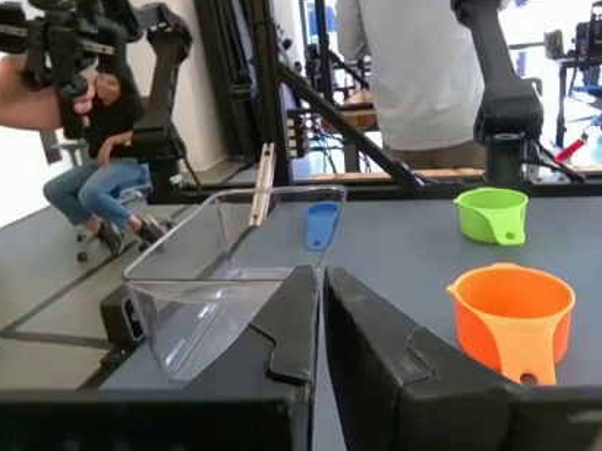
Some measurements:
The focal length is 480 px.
Prompt: How far is pixel (x=32, y=180) away from pixel (x=591, y=116)? (in centimetres) Format: JSON
Response: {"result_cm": 397.7}

Prompt: Does the gap between the lens and pixel (x=591, y=116) exceed 700 centimeters? Format: JSON
Response: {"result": false}

Prompt: which is deeper pixel (x=359, y=441) or pixel (x=144, y=271)
Format: JSON
Response: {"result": "pixel (x=144, y=271)"}

Prompt: Compute the depth of pixel (x=197, y=300) in camera coordinates. (in centimetres) Format: JSON
Response: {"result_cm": 36.4}

Prompt: Looking at this photo, what's the depth of pixel (x=560, y=346)? (in centimetres) Format: JSON
Response: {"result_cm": 33.8}

Prompt: Tell me if pixel (x=141, y=293) is beyond 50 centimeters from the camera. Format: JSON
Response: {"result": false}

